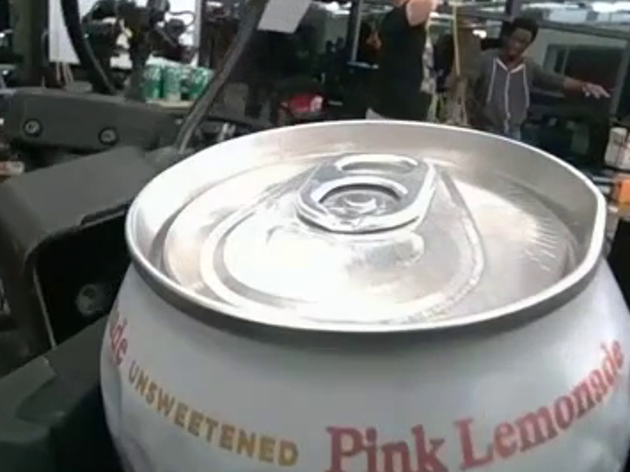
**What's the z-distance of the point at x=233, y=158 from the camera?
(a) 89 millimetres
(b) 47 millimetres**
a

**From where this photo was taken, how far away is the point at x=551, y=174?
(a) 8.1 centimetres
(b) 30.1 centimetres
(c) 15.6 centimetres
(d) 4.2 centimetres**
a

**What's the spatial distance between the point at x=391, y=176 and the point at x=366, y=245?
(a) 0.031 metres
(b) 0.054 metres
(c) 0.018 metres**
c

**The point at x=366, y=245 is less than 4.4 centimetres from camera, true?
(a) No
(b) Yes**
a

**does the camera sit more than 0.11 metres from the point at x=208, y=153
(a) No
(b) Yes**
a

